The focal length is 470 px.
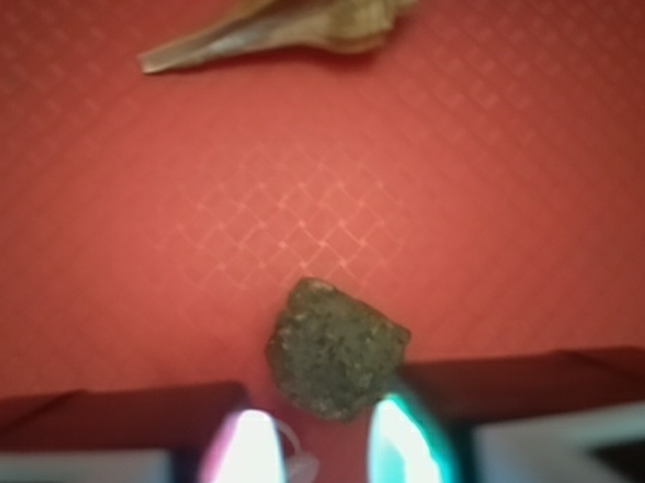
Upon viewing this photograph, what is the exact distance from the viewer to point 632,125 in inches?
5.95

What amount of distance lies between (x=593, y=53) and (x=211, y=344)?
156 millimetres

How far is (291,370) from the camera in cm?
12.3

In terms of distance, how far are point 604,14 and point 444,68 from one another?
6.4 cm

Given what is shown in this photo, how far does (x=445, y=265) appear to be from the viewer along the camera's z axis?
0.141m

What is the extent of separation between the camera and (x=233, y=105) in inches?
5.55

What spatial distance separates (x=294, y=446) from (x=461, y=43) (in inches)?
5.29

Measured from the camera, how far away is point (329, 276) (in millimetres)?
138

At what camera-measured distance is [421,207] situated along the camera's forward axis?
5.59 inches

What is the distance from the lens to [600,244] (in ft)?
0.478

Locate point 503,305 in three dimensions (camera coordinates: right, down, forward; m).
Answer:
(0.055, 0.019, 0.141)

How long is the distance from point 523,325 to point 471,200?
0.042m

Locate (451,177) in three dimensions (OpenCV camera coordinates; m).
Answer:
(0.040, -0.020, 0.144)

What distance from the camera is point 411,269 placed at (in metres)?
0.140

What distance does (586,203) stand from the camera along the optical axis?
5.78 inches

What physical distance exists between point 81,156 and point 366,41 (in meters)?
0.088

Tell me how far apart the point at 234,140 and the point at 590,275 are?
11.8cm

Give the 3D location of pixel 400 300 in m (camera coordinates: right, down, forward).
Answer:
(0.023, 0.018, 0.138)
